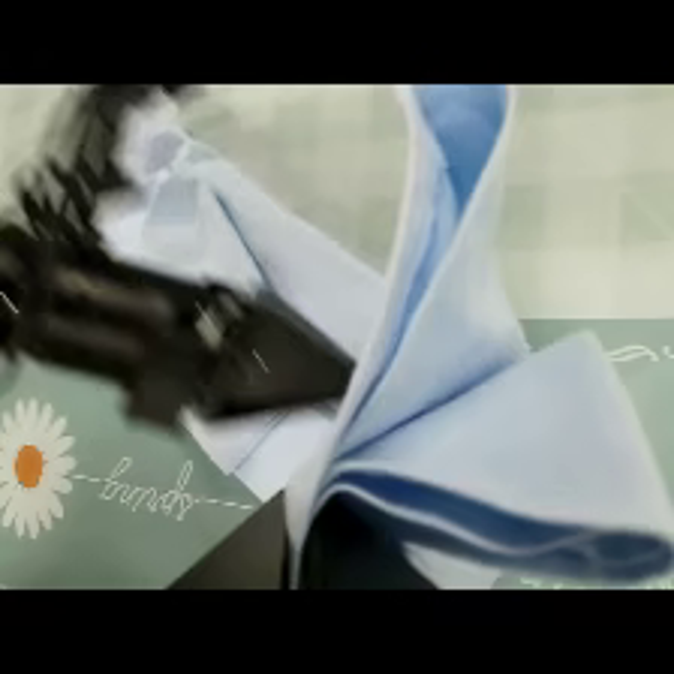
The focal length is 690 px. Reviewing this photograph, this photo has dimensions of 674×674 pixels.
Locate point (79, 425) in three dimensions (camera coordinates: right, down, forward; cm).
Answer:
(-18.0, 4.3, 58.4)

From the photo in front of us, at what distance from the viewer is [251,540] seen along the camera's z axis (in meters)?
0.155

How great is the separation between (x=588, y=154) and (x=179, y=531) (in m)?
0.368

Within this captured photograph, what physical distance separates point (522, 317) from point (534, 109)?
4.83 inches

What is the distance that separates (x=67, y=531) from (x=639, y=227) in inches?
18.76

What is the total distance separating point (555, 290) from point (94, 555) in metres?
0.401

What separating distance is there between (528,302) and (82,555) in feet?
1.308

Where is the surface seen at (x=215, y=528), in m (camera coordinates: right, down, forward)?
(-0.056, 0.110, 0.494)

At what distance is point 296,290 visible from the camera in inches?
17.75

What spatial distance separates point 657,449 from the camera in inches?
13.96

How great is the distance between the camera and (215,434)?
0.477 metres

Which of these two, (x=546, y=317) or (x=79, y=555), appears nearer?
(x=546, y=317)

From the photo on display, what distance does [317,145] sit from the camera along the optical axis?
48.3cm

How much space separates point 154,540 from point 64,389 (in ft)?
0.534

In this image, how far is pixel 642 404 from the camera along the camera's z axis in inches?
14.17

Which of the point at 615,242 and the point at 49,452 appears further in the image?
the point at 49,452

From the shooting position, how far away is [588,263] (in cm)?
38.0

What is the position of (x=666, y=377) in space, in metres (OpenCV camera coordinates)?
(0.192, 0.002, 0.356)

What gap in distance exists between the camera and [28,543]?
60.2cm

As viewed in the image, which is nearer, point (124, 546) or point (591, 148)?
point (591, 148)

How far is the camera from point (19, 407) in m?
0.627
